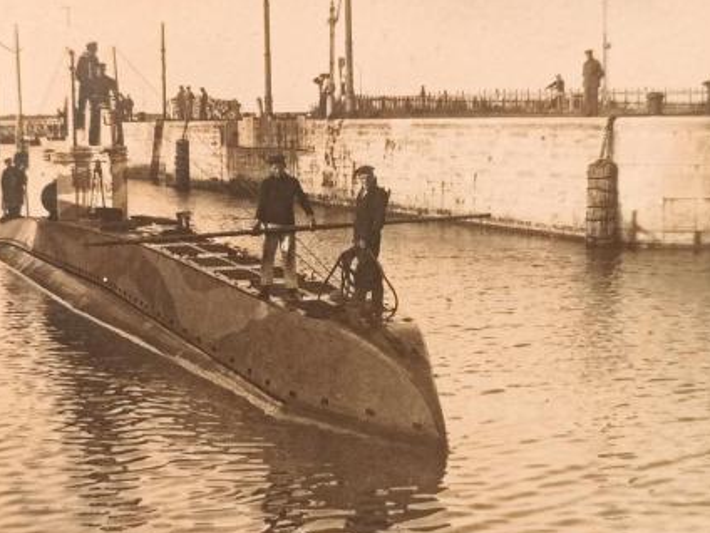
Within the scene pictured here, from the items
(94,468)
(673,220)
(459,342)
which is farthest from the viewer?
(673,220)

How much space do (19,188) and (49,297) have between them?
13751mm

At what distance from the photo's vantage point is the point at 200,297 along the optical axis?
24.0m

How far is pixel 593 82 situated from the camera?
44572mm

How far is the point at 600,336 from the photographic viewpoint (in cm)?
2672

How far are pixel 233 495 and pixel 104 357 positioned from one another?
33.3ft

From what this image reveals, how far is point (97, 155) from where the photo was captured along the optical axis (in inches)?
1357

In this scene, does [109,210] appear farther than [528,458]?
Yes

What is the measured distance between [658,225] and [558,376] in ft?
66.2

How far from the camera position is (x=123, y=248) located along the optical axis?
28922 mm

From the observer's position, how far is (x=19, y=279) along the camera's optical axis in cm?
3610

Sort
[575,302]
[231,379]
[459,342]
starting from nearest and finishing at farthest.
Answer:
[231,379], [459,342], [575,302]

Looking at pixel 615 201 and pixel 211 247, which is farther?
pixel 615 201

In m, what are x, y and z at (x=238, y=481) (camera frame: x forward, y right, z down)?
(16.00, -1.41, 2.60)

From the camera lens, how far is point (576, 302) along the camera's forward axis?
31329 millimetres

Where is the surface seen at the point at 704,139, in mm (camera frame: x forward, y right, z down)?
(40389, 10520, -3806)

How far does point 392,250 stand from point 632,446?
27135 millimetres

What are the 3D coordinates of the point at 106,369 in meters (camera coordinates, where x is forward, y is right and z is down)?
(23.76, -4.46, 1.84)

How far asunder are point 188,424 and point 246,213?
4448 cm

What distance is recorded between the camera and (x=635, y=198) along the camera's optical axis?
138 feet

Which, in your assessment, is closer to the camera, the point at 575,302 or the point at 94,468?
the point at 94,468

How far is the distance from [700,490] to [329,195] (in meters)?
50.2

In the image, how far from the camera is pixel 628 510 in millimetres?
14680
